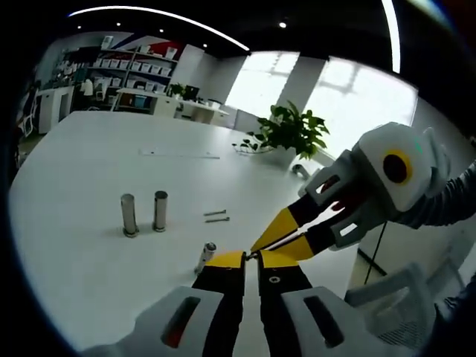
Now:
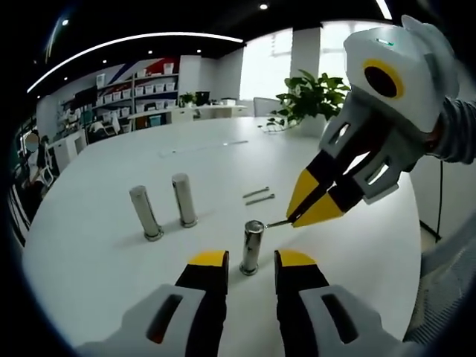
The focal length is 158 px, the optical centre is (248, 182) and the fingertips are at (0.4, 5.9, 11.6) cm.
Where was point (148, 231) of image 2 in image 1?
[127, 228]
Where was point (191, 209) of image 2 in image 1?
[164, 219]
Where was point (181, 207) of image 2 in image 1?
[158, 216]
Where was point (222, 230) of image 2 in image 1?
[185, 240]
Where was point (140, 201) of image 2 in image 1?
[127, 205]
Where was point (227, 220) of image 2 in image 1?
[190, 233]
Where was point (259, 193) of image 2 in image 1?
[217, 214]
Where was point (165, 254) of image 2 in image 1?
[139, 254]
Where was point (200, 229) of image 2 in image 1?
[169, 236]
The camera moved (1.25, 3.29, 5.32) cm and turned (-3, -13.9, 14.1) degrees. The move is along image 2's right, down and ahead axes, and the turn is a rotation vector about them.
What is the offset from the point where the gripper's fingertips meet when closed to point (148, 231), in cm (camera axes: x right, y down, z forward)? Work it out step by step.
In image 1: (127, 228)
Lens distortion: too large to triangulate
Depth by eye ~ 15.0 cm
Right of the camera ~ -11.6 cm
Down from the camera ~ 5.7 cm
From the fingertips = (right, down, depth) - fingertips = (-11.6, 5.7, 15.0) - (0.4, 5.9, 11.6) = (-12.0, -0.2, 3.4) cm
Is that point where the fingertips would close? no
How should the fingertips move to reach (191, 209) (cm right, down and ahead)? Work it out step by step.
In image 1: (164, 219)
Lens distortion: too large to triangulate
Depth by eye ~ 17.8 cm
Right of the camera ~ -6.8 cm
Down from the camera ~ 3.2 cm
From the fingertips = (right, down, depth) - fingertips = (-6.8, 3.2, 17.8) - (0.4, 5.9, 11.6) = (-7.2, -2.7, 6.2) cm
Is that point where the fingertips would close? no
